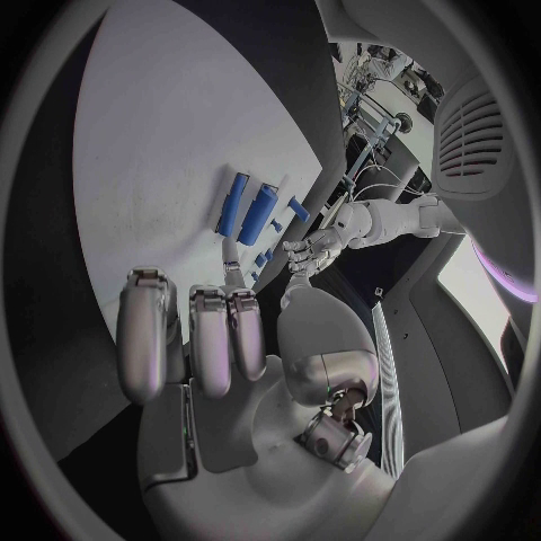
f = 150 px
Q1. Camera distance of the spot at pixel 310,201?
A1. 42.5cm

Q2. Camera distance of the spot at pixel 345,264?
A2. 243.5cm

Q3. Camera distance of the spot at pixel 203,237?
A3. 15.5cm

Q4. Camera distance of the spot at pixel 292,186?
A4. 24.8cm

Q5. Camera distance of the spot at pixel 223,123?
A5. 8.9cm

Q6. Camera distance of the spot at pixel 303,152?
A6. 20.5cm

